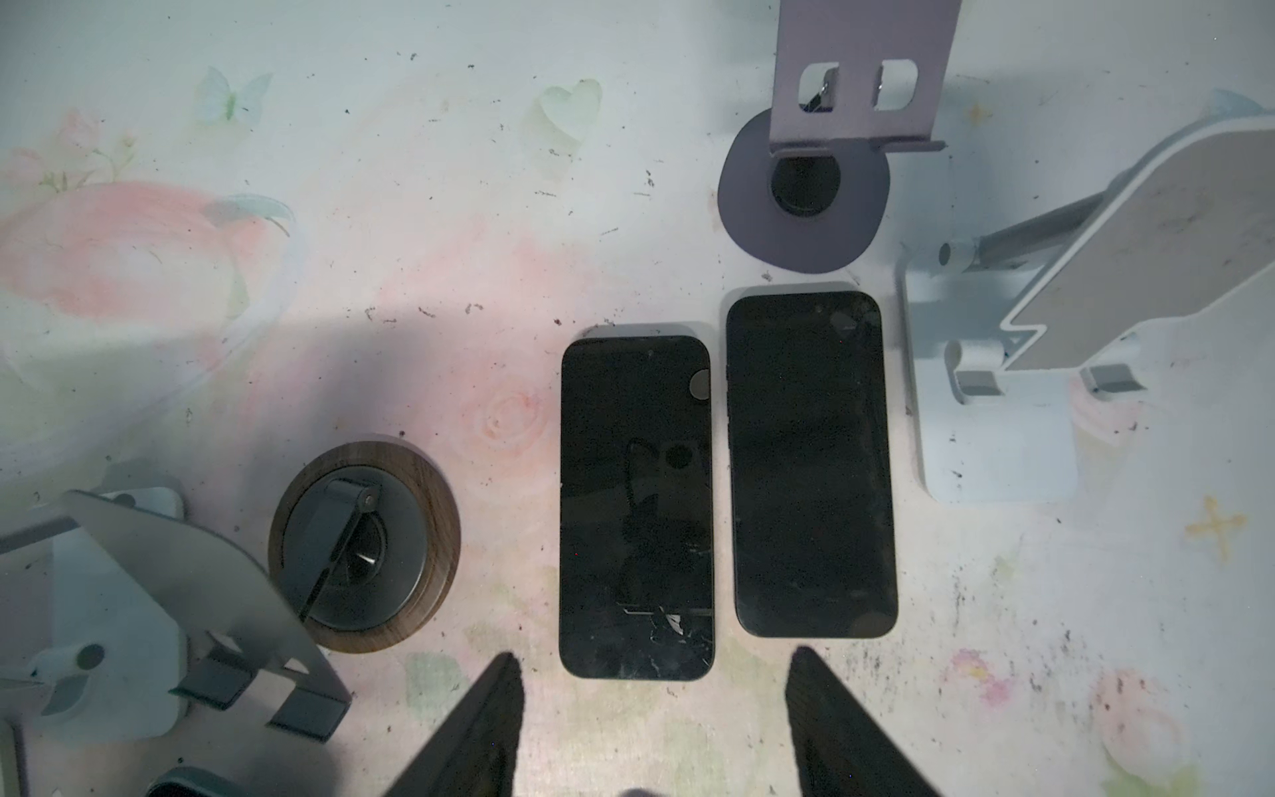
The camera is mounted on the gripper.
If this photo were flipped top-to-bottom, on which side would the white folding stand at (1029, 303) appear, left or right? right
Where should a robot be, right or left of the white folding stand at (1029, 303), to push it away from the side edge of the picture it's nearest? right
